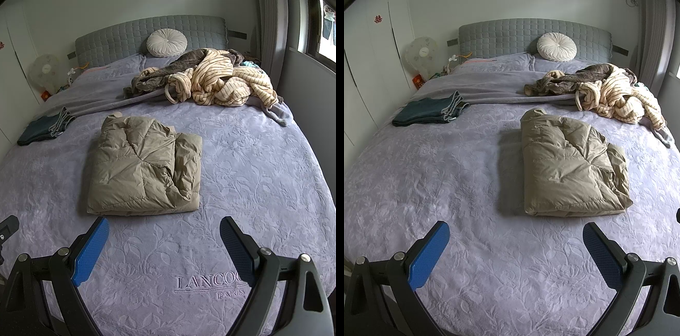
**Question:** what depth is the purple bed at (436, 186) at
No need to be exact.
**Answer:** 47 cm

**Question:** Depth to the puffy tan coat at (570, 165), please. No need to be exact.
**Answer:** 37 cm

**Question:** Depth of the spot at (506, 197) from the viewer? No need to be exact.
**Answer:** 44 cm

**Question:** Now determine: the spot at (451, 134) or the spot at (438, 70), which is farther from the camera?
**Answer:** the spot at (438, 70)

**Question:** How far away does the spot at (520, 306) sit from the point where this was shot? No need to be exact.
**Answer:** 25 cm

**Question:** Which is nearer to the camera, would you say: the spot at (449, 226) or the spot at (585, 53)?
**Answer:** the spot at (449, 226)

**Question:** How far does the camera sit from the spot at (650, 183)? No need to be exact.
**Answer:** 42 cm

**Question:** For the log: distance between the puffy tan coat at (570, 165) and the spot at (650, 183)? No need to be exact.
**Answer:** 37 cm

